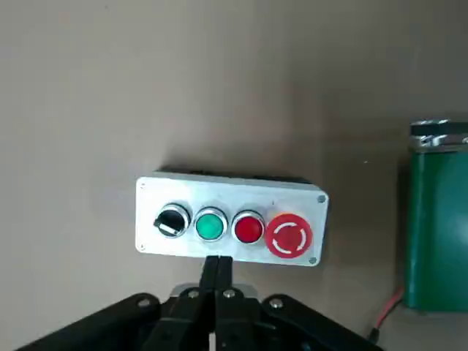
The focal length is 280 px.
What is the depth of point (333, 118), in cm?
30.1
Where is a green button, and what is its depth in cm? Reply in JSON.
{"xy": [210, 225], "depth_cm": 24.1}
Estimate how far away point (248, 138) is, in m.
0.31
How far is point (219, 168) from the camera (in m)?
0.31
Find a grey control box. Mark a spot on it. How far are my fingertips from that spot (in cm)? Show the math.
Where the fingertips would meet: at (220, 271), depth: about 15.6 cm
Grey control box: at (230, 219), depth: about 25.0 cm
Forward = object depth - fingertip depth = 25.0 - 15.6 = 9.4 cm
Right of the fingertips: about 0.4 cm
Down from the fingertips: about -1.5 cm
Total distance = sqrt(forward^2 + right^2 + down^2) = sqrt(9.4^2 + 0.4^2 + (-1.5)^2) = 9.5 cm
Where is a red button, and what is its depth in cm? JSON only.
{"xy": [248, 228], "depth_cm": 24.1}
